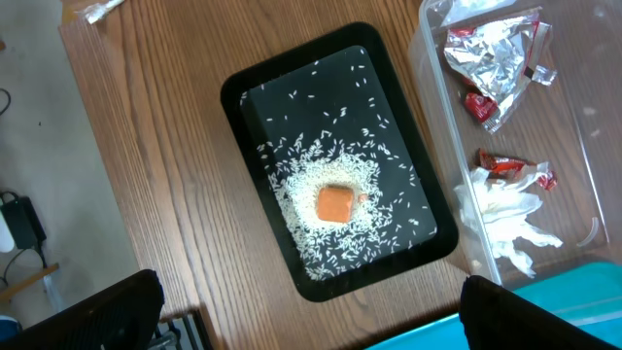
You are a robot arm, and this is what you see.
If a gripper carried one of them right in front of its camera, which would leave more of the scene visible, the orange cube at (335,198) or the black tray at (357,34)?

the orange cube

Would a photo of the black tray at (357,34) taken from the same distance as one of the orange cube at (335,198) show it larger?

yes

